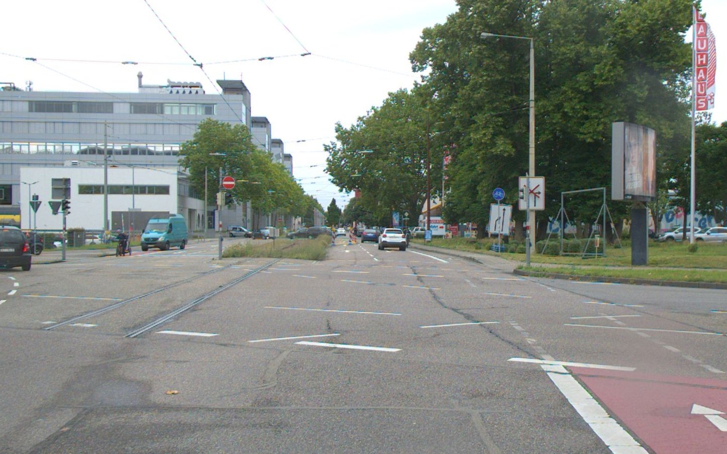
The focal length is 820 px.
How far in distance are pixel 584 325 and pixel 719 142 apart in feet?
139

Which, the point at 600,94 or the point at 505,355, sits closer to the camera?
the point at 505,355

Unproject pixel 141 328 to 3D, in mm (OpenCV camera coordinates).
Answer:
(-3483, 1517, 13018)

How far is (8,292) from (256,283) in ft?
20.7

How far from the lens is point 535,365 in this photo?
356 inches

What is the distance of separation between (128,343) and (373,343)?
3.30 m

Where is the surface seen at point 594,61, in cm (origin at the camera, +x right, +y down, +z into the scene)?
(1573, -1075, 5464)

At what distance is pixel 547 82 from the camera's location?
6243cm

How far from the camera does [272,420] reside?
6.70m

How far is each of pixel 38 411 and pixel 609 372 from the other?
5625 millimetres

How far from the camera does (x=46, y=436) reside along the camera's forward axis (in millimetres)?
6218

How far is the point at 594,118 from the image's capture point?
5507 cm

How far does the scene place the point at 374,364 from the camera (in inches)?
364

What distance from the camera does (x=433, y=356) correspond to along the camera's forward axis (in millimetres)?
9690

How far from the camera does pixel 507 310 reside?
610 inches

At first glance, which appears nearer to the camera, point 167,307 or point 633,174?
point 167,307

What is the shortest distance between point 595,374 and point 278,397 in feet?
11.2

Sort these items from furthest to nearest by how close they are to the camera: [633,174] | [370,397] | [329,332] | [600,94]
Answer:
[600,94] → [633,174] → [329,332] → [370,397]

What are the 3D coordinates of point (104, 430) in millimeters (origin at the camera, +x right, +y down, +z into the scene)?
(-1992, 1495, 6409)

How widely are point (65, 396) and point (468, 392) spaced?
147 inches

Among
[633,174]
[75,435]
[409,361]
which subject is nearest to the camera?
[75,435]

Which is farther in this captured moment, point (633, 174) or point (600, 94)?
point (600, 94)

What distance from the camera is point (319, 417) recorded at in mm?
6829
